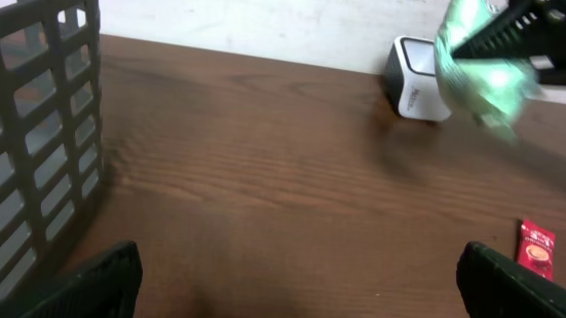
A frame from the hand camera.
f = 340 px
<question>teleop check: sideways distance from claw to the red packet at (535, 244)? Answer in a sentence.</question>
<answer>The side-to-side move that centers the gripper on the red packet at (535, 244) is 23.9 cm to the right.</answer>
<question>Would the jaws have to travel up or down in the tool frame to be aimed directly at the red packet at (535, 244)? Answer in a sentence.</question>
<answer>In the gripper's own frame, pointing straight at the red packet at (535, 244) requires the gripper to move down.</answer>
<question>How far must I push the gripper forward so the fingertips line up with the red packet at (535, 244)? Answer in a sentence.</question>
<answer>For the fingertips to be even with the red packet at (535, 244), the arm must advance 18.2 cm.</answer>
